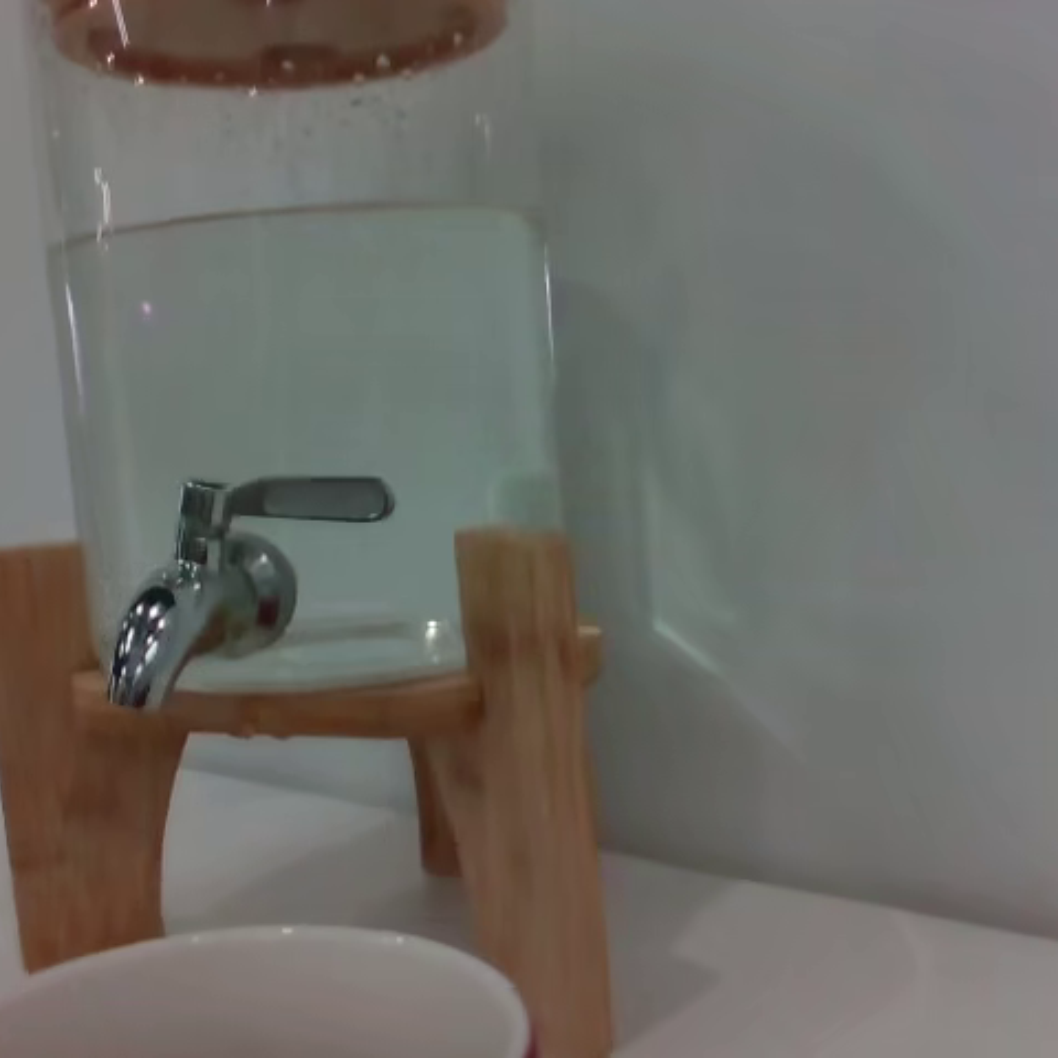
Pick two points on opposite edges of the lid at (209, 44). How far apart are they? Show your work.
Physical size ≈ 11.9 cm
Opposite edges: (58, 44), (488, 44)
Size in the image = 488 − 58 = 430 px
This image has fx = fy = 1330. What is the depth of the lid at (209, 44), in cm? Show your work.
Depth = focal length × physical size / size in the image = 1330 × 11.9 / 430 = 36.8 cm
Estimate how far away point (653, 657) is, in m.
0.501
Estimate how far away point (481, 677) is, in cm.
36.5
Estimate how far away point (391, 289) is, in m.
0.364
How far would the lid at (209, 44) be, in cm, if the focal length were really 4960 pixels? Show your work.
Depth = focal length × physical size / size in the image = 4960 × 11.9 / 430 = 137.3 cm
